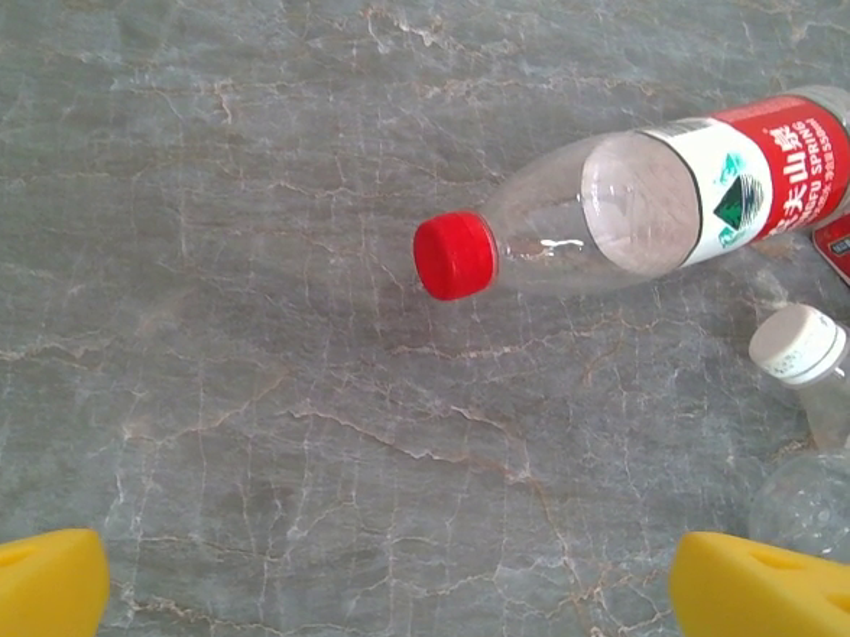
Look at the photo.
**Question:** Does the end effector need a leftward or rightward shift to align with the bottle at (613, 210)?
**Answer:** right

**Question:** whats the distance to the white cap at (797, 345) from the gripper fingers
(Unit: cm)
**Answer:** 22.1 cm

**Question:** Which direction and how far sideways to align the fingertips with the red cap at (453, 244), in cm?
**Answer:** right 2.2 cm

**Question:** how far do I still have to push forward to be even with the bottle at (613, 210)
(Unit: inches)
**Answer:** 5.8 in

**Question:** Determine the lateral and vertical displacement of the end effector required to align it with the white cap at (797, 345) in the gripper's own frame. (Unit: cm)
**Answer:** right 16.7 cm, down 2.8 cm

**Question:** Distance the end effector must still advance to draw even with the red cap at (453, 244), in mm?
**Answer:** 127 mm

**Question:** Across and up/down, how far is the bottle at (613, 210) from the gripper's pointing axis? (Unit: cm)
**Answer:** right 8.4 cm, up 2.6 cm

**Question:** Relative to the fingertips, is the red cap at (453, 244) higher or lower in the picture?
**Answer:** higher

